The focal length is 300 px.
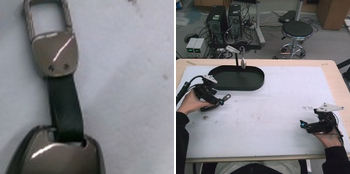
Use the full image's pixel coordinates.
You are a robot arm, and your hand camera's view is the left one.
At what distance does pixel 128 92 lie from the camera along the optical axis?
146 mm

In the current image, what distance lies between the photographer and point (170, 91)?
15.1 centimetres

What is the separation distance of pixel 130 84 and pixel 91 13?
40 millimetres

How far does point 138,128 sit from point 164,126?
0.01 metres

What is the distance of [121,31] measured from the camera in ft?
0.50

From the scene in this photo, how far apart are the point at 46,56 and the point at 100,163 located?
1.97 inches

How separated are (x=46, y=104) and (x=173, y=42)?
0.07m

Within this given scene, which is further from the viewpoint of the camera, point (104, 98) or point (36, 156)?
point (104, 98)

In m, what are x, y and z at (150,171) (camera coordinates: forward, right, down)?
(0.140, 0.028, 0.037)

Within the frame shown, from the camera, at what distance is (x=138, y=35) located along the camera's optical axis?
0.15 m

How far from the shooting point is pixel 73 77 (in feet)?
0.44

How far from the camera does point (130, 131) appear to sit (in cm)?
14.2

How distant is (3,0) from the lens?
141mm

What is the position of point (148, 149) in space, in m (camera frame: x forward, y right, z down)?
(0.142, 0.027, 0.028)

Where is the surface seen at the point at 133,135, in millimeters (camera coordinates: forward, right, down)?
(142, 20, 22)

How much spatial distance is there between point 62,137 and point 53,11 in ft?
0.21

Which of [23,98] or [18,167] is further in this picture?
[23,98]

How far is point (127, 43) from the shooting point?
0.15m

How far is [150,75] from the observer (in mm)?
150
